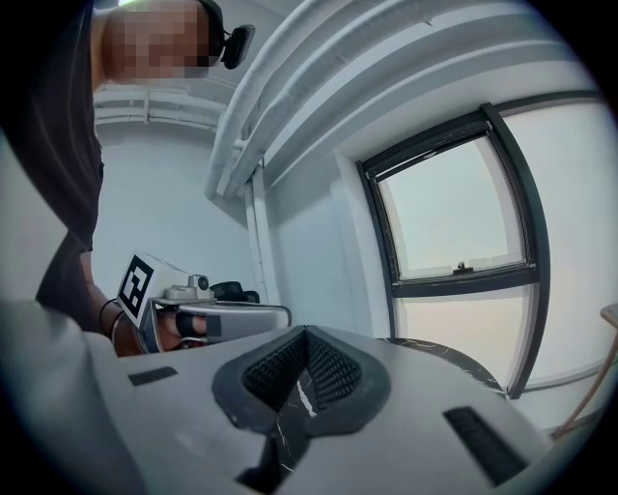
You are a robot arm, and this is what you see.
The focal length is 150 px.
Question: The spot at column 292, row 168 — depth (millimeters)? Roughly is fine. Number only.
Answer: 1046

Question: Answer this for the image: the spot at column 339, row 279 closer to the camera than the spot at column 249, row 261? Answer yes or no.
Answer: yes

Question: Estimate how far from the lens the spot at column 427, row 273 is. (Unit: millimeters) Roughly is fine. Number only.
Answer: 745

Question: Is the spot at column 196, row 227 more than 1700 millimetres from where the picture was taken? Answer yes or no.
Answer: no

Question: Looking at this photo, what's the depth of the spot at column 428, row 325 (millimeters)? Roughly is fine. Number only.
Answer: 720

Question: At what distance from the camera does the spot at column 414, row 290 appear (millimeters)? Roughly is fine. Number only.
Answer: 747

